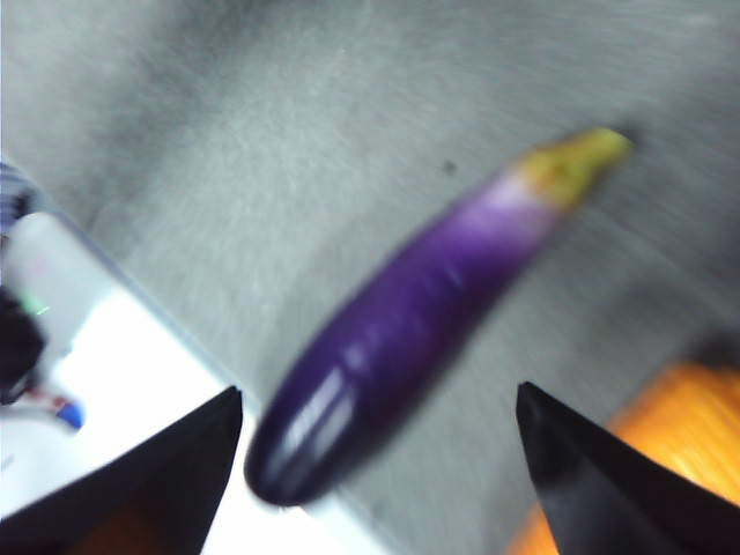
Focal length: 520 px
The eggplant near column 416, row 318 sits 20.3 cm from the camera.
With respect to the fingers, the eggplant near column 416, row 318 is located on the right.
